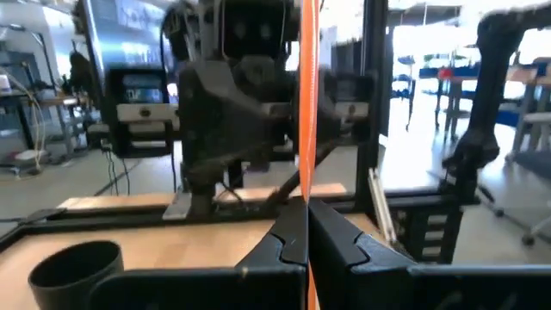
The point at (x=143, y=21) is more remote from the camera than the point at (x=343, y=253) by one hundred two centimetres.
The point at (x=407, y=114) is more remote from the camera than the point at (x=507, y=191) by one hundred eighty-six centimetres.
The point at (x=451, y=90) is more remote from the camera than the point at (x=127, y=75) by three hundred seventy-five centimetres.
